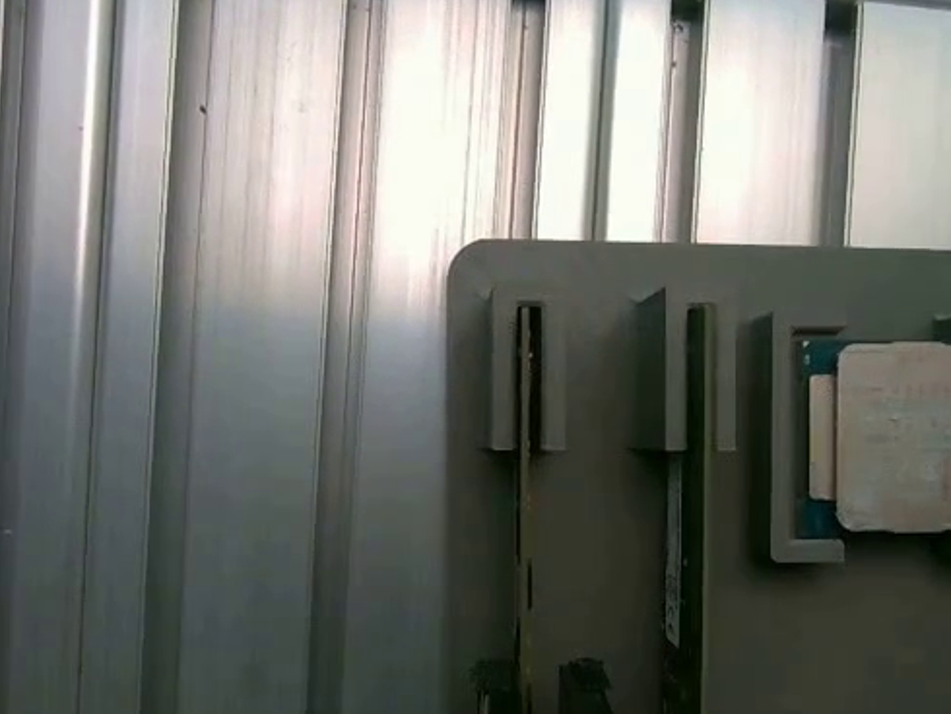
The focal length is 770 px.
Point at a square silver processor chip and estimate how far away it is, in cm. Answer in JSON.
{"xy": [924, 410], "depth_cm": 17.2}
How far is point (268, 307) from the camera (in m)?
0.184
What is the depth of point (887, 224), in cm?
19.3
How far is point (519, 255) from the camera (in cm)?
18.1
